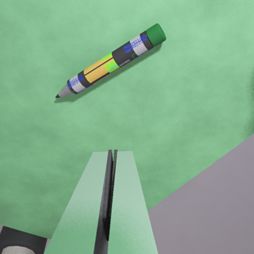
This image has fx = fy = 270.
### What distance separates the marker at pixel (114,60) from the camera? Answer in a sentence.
Seen from the camera, the marker at pixel (114,60) lies at a depth of 252 mm.

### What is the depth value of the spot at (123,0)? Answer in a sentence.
Along the camera's viewing axis, the spot at (123,0) is 233 mm out.

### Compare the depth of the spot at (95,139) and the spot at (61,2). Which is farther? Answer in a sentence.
Between the spot at (95,139) and the spot at (61,2), the object deeper in the scene is the spot at (95,139).

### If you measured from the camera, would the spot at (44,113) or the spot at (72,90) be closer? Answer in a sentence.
Out of the spot at (44,113) and the spot at (72,90), closest to the camera is the spot at (72,90).

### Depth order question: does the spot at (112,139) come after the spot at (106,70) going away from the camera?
Yes.

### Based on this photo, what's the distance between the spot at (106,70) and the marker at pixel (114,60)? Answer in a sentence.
As the crow flies, the spot at (106,70) to the marker at pixel (114,60) is 13 mm.

